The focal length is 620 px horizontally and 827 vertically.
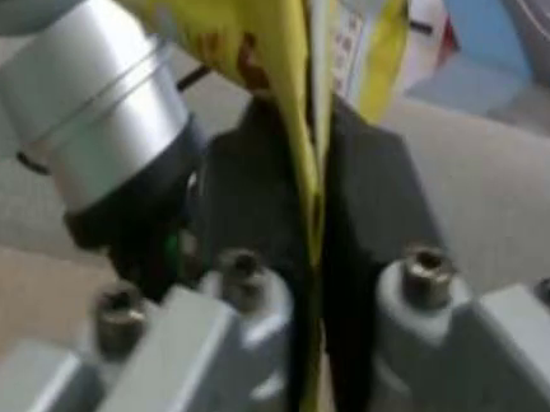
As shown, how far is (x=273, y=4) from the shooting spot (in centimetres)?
11.3

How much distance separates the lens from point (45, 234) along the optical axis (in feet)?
3.287

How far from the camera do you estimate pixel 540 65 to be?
6.193 meters

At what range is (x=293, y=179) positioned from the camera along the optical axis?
4.32 inches

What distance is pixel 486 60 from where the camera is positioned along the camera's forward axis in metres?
6.258

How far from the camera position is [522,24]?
6.138 meters

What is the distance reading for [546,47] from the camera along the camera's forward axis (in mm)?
6161

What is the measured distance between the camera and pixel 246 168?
113 millimetres

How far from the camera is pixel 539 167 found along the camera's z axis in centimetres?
274.7
